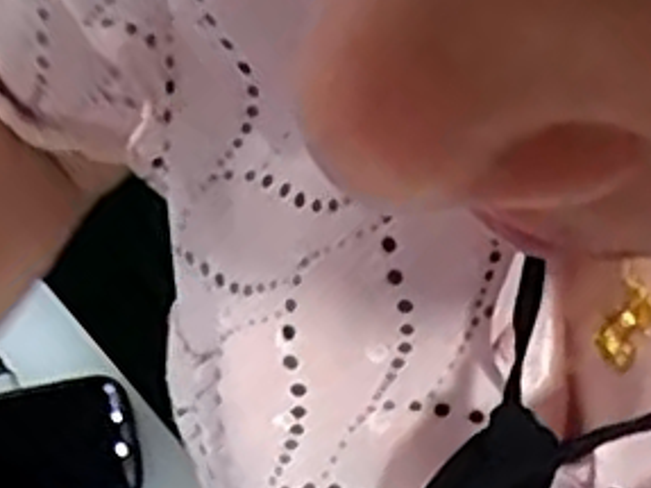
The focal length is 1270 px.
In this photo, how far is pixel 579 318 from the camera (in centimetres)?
26.7

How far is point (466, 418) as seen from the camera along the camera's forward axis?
283 millimetres

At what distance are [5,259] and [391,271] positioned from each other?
175 millimetres

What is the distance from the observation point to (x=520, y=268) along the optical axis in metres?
0.250

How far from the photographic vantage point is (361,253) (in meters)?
0.271

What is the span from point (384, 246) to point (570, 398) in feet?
0.171

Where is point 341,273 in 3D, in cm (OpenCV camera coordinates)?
(0.4, 0.7, 27.4)

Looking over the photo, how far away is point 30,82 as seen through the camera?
1.234 ft

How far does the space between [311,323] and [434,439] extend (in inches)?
1.52

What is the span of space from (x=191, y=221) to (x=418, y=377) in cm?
6.8

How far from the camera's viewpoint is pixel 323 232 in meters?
0.275

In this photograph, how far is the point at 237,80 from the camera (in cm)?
29.4

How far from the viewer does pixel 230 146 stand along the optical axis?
300mm

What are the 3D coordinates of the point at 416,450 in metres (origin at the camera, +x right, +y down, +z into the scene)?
(0.021, 0.047, 0.286)

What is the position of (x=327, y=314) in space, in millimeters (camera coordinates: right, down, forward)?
(1, 15, 277)

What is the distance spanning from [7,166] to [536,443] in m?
0.225

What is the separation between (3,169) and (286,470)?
0.162 m

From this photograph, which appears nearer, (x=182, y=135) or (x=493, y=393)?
(x=493, y=393)

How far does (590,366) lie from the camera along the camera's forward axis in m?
0.267
